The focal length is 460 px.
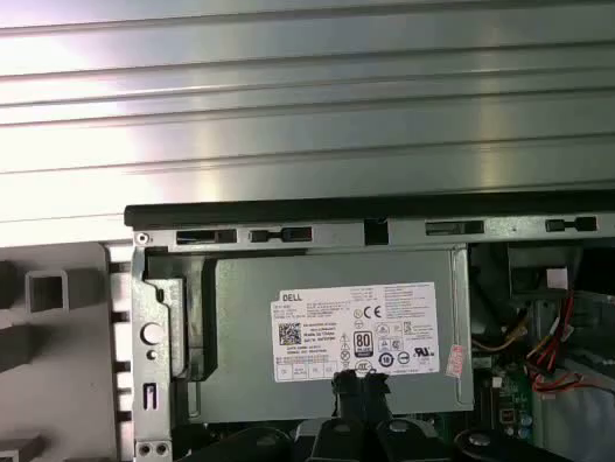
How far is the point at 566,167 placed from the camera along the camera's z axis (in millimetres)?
369

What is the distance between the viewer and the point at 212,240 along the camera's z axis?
20.8 centimetres

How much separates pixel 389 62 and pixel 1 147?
32.3cm

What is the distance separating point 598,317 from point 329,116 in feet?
0.886

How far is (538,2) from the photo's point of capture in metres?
0.374

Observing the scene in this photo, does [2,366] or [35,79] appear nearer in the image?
[2,366]

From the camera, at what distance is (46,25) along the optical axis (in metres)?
0.385

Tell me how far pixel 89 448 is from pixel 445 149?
36.9 cm

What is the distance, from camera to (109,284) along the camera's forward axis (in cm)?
37.5

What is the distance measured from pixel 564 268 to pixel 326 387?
12.7cm

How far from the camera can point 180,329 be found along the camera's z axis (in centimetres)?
20.4

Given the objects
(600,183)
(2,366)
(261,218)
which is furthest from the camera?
(600,183)

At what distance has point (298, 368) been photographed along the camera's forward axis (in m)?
0.215

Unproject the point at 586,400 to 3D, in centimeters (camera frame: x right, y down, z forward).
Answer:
(22.7, 13.8, 36.1)

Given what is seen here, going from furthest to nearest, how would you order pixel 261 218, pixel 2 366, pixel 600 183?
pixel 600 183 → pixel 2 366 → pixel 261 218

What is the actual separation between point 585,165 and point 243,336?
319 mm

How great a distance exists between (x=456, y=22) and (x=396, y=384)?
306mm

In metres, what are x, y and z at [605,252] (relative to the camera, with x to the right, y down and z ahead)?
(0.188, 0.014, 0.280)

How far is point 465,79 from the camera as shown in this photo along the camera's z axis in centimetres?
37.4

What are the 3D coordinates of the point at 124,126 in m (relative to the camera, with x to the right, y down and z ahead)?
(-0.148, -0.085, 0.381)

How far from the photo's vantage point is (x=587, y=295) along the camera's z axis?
0.301 meters

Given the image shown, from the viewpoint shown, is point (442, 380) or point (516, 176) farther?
point (516, 176)
